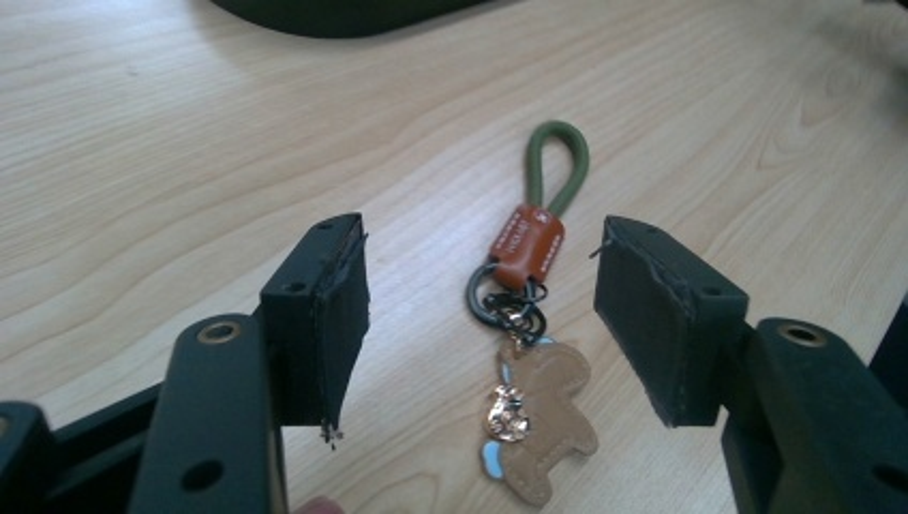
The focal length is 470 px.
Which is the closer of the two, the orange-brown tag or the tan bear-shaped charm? tan bear-shaped charm
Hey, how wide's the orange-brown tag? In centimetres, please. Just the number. 2.4
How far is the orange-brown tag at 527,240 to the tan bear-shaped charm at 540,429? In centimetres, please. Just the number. 7.4
